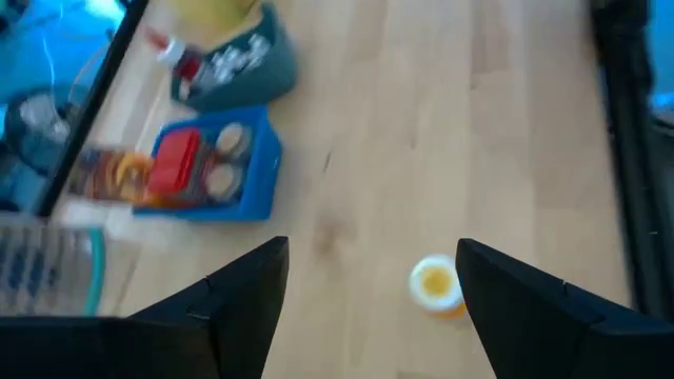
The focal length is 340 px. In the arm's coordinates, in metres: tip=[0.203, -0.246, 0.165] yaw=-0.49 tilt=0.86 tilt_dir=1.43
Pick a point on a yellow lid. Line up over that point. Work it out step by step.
Yellow lid: at (436, 284)
Spot straight below the gripper: (416, 289)
Offset right in the image ≈ 0.010 m
Offset up in the image ≈ 0.002 m
Image right, in the arm's axes = (cos(yaw), sin(yaw)) = (cos(-0.49), sin(-0.49)) = (0.882, -0.471)
Image up, in the arm's axes = (-sin(yaw), cos(yaw)) = (0.471, 0.882)
Move = offset right × image right + offset up × image up = 0.010 × (0.882, -0.471) + 0.002 × (0.471, 0.882) = (0.010, -0.003) m
New position = tip + move = (0.203, -0.246) + (0.010, -0.003) = (0.213, -0.249) m
Distance to move = √(0.010² + (-0.003)²) = 0.010 m
Lined up before moving (within 0.02 m)? 0.010 < 0.02, so yes
